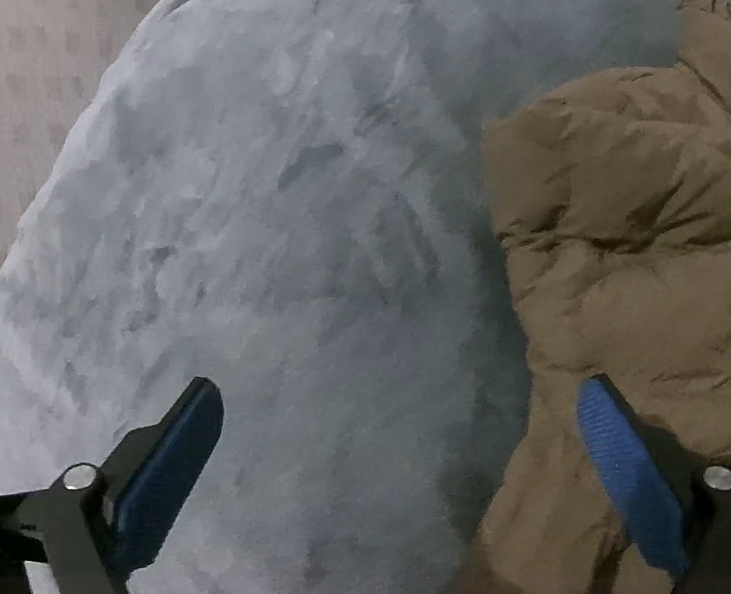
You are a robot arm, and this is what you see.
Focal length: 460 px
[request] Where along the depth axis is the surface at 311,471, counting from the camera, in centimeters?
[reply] That's 20.5 cm.
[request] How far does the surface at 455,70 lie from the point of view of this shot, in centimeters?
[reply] Estimated at 29.5 cm.
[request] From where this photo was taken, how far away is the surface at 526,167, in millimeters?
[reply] Close to 201 mm.
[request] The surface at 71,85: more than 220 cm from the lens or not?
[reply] no
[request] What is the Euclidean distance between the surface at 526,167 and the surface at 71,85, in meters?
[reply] Around 1.508 m, point to point.
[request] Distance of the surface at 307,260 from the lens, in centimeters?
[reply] Its depth is about 25.7 cm.
